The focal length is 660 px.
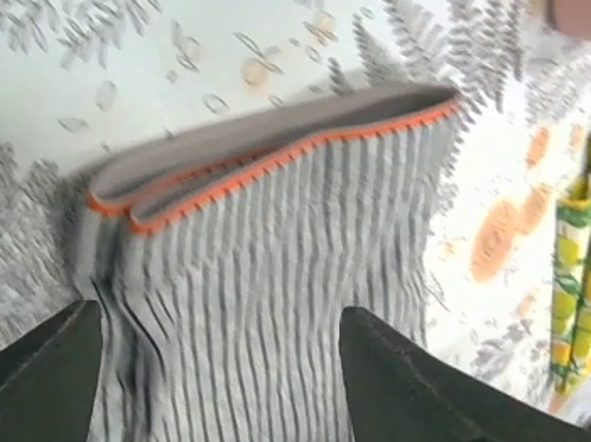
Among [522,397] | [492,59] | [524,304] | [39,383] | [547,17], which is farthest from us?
[522,397]

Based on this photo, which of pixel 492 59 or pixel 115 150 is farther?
pixel 492 59

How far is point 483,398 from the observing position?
3.68 inches

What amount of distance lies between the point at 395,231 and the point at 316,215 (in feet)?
0.14

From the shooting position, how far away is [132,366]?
193mm

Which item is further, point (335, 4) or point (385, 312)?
point (385, 312)

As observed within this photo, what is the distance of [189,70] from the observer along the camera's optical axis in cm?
19.3

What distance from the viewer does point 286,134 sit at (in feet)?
0.70

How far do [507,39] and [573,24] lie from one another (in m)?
0.04

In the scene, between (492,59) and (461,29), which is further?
(492,59)

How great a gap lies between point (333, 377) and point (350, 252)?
7.0 cm

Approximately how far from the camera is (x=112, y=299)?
179 mm

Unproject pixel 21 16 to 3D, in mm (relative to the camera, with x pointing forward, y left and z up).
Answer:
(154, 66, 49)

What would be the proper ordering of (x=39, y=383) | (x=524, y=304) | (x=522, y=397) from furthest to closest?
(x=522, y=397), (x=524, y=304), (x=39, y=383)

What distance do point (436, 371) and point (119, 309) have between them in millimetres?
105

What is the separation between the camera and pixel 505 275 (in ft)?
1.27

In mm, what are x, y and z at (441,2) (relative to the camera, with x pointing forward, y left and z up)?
(270, -57, 86)

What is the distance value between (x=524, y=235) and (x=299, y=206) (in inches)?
8.38

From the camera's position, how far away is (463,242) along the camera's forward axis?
341mm

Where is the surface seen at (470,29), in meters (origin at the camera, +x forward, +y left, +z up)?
(0.290, -0.073, 0.081)

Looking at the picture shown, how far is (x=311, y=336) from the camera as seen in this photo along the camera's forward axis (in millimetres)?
264

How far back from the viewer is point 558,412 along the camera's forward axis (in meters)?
0.53

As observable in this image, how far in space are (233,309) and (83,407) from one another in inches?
3.58
